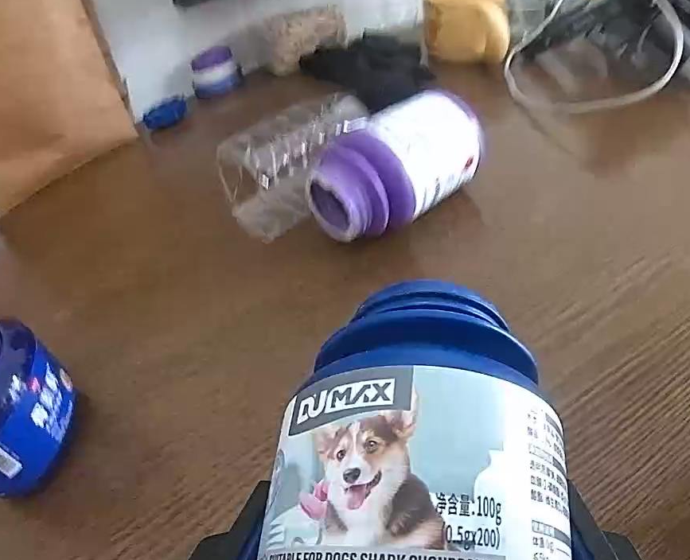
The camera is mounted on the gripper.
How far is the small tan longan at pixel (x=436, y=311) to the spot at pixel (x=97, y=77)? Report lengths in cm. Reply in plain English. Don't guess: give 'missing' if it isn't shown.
missing

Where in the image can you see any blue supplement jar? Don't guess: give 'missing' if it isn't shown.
(x=416, y=526)

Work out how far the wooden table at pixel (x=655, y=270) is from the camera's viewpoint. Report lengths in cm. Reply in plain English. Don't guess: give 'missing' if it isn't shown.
23.2 cm or so.

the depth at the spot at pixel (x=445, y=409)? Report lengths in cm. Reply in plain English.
Roughly 8.1 cm.

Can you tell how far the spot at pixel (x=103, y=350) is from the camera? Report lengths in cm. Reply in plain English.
I'd estimate 27.2 cm.

